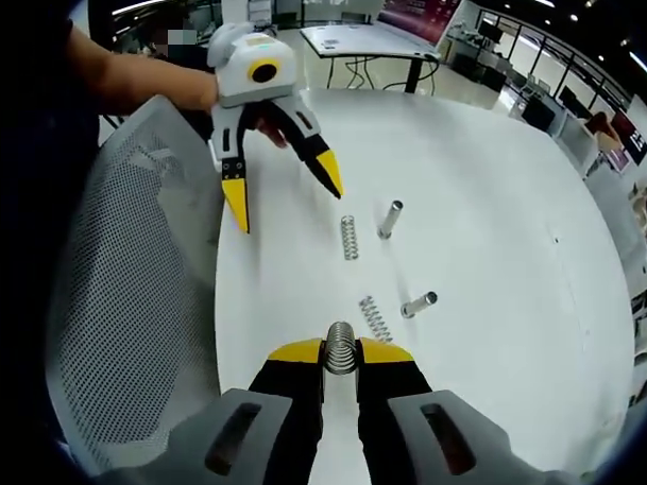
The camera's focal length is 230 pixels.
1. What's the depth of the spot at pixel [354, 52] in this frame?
About 29.9 cm.
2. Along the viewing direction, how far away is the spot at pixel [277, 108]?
It's roughly 19.5 cm from the lens.
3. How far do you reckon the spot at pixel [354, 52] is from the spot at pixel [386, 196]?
Straight line: 28.7 cm.
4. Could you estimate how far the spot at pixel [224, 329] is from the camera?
I'd say 20.9 cm.
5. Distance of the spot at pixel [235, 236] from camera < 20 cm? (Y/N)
N.
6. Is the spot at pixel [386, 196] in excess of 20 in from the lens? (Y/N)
N.
